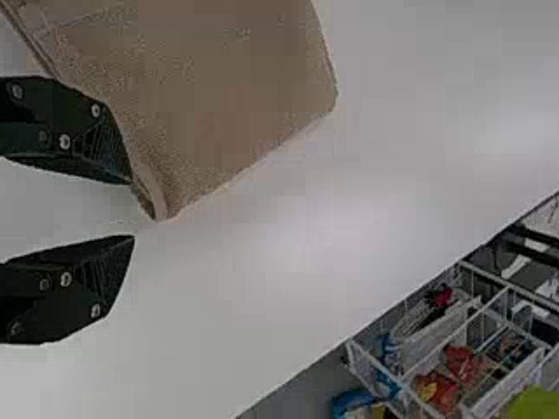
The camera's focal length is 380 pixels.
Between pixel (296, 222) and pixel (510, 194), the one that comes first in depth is pixel (296, 222).
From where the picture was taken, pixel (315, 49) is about 28.0 cm away.
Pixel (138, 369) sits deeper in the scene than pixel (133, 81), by 11.1 cm.
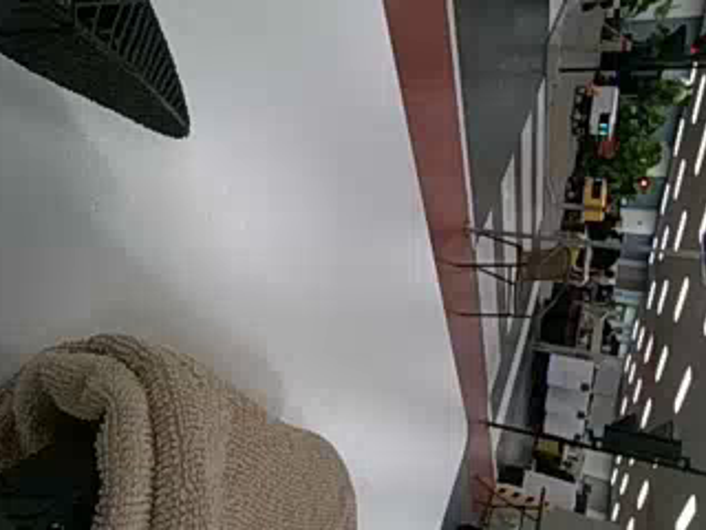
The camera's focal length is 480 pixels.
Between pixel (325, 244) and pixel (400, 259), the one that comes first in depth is pixel (325, 244).
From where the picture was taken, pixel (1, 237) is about 15.6 cm away.
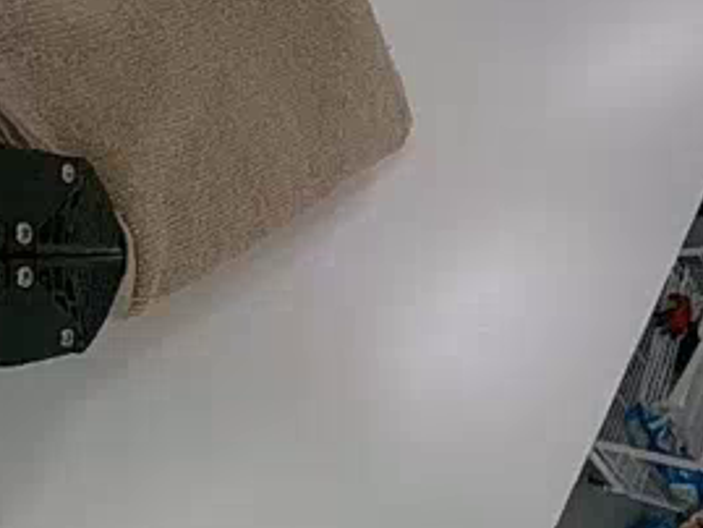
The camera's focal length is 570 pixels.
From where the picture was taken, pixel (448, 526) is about 32.6 cm away.
